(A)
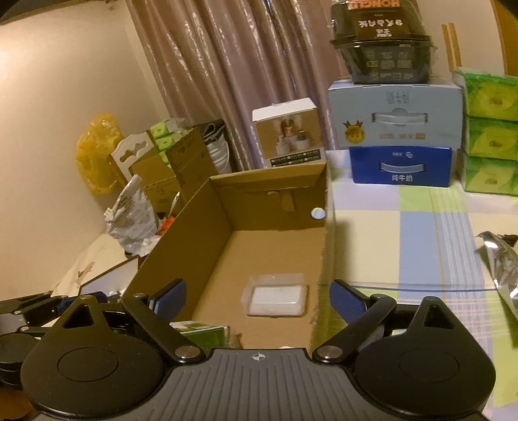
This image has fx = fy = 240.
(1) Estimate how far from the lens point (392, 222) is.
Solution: That's 38.7cm.
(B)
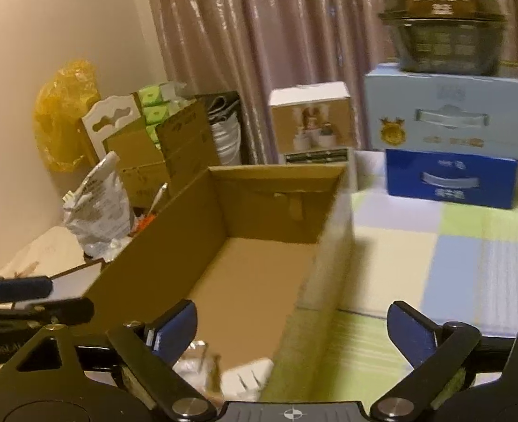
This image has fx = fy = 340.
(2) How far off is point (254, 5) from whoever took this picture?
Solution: Around 143.8cm.
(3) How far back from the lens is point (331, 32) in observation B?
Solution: It's roughly 135.0cm from the lens.
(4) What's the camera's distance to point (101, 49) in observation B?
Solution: I'd say 159.5cm.
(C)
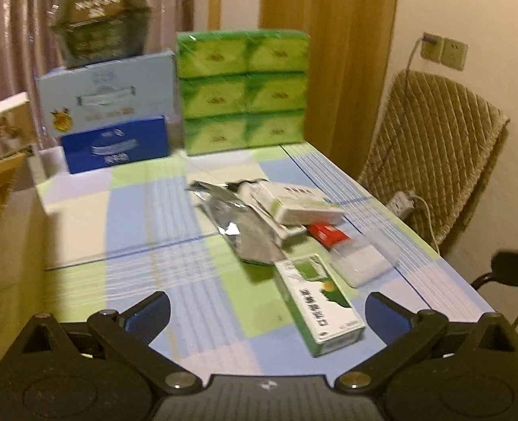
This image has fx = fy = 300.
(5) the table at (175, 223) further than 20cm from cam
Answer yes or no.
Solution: Yes
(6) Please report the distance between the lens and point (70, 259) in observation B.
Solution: Maybe 118.1cm.
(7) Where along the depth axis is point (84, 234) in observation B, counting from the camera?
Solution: Looks like 107.7cm.
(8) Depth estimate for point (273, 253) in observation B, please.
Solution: Close to 52.2cm.
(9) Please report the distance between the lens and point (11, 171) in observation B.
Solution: That's 129.1cm.
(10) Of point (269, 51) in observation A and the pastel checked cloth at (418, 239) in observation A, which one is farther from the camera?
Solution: Looks like point (269, 51) in observation A.
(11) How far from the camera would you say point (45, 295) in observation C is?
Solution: Close to 30.5cm.
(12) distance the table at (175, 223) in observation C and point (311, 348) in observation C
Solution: Looks like 27.0cm.
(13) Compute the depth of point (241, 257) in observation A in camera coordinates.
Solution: 43.2cm from the camera.
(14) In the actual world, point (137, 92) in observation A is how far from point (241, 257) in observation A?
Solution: Somewhere around 178.0cm.
